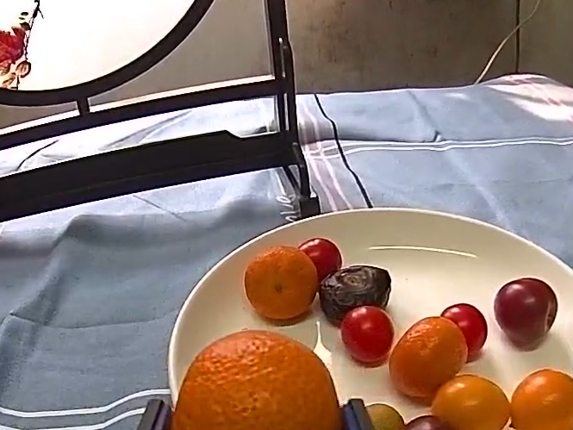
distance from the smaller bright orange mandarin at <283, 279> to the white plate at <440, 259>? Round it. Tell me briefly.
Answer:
Roughly 12 centimetres.
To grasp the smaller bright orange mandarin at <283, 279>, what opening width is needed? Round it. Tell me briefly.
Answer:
4 centimetres, roughly.
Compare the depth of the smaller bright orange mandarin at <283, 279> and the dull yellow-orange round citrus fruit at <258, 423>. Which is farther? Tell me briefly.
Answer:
I'd go with the smaller bright orange mandarin.
